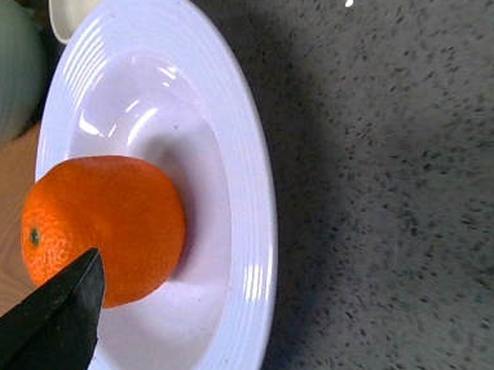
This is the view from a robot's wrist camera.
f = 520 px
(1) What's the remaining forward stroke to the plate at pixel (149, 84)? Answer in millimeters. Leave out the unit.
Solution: 166
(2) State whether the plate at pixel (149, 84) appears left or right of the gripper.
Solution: left
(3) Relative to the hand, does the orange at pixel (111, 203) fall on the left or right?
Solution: left
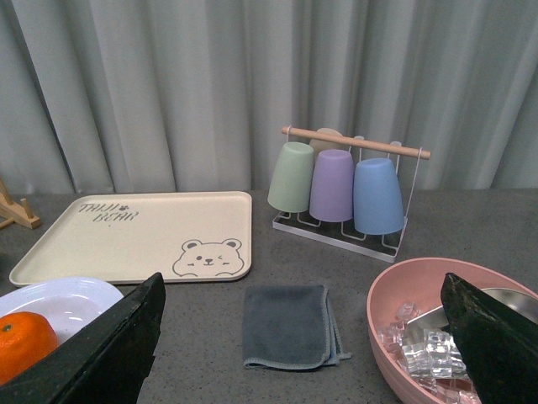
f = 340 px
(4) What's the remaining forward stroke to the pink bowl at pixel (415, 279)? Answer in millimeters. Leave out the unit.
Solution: 244
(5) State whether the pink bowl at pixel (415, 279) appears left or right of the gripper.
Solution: right
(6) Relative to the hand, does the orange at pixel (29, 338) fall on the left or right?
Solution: left
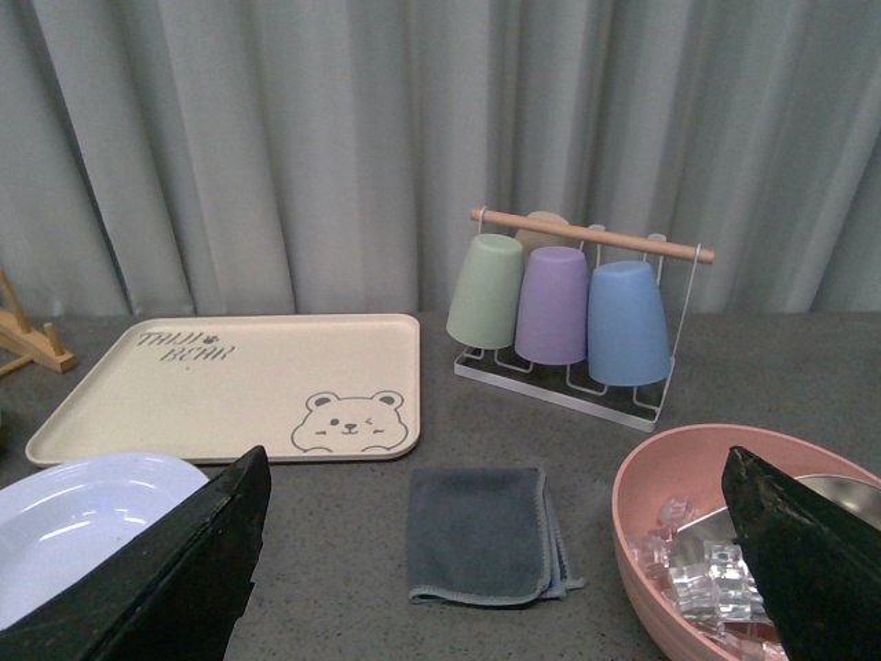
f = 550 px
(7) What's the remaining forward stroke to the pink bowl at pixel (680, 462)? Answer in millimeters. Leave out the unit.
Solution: 240
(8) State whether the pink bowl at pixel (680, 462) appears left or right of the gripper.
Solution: right
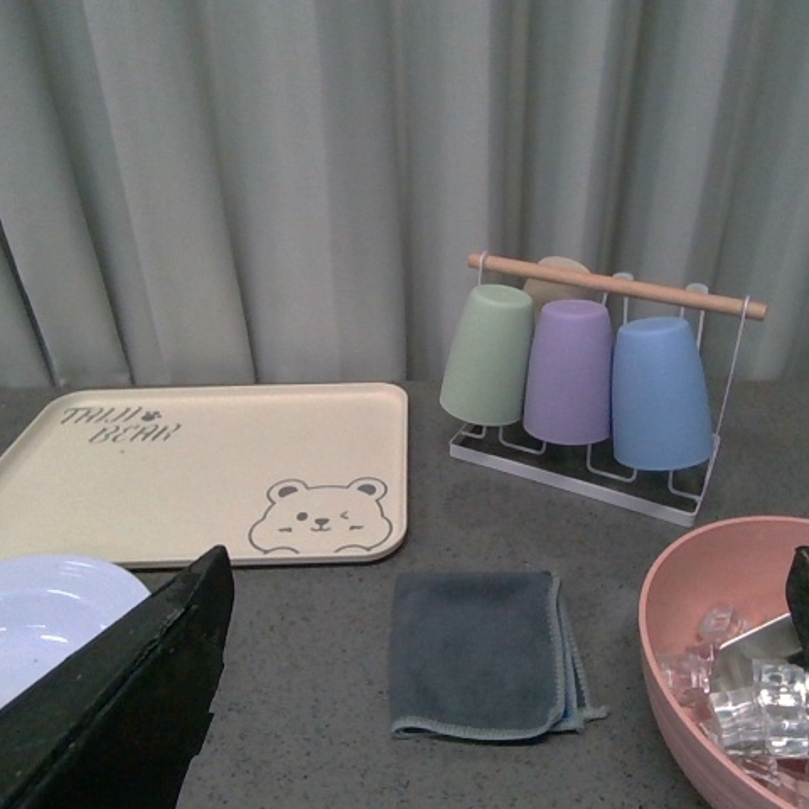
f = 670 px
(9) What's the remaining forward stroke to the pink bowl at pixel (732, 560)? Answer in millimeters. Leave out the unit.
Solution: 242
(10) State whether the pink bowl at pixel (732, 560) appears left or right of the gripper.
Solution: right
